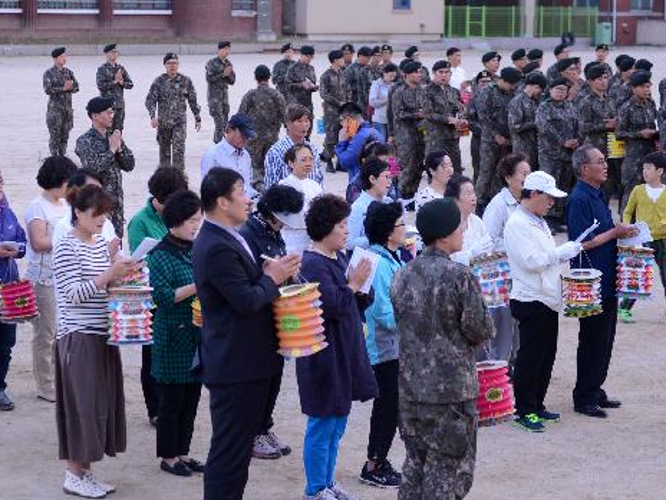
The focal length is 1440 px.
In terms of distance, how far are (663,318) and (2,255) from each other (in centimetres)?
654

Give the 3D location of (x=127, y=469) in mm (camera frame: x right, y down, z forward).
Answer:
(-1223, 1299, 8578)

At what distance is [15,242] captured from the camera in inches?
371

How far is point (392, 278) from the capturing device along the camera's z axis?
7.77 metres

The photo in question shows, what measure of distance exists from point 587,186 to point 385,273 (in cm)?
236

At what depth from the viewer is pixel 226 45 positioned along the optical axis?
22891 mm

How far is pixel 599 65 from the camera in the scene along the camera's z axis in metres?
16.9

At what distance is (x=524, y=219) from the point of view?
9.22 metres

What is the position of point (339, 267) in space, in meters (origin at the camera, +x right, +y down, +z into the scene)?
(0.03, 0.09, 7.60)

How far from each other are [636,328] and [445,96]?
244 inches

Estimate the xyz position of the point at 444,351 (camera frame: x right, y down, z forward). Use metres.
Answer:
(0.53, 0.48, 6.97)

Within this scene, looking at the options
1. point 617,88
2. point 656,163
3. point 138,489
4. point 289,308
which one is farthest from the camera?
point 617,88

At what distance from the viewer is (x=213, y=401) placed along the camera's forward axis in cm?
703

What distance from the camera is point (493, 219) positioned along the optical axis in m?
9.73

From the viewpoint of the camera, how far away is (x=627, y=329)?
1258 cm

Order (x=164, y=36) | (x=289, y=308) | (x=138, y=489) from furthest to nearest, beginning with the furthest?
(x=164, y=36), (x=138, y=489), (x=289, y=308)

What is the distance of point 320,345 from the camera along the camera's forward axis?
23.0ft

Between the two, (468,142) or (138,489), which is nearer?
(138,489)

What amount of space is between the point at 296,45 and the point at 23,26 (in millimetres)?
10876

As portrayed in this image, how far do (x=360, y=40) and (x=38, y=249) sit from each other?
51.2 meters

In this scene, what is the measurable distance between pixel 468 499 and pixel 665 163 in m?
4.93

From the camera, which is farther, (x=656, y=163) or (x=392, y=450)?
(x=656, y=163)

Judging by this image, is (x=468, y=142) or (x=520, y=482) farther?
(x=468, y=142)
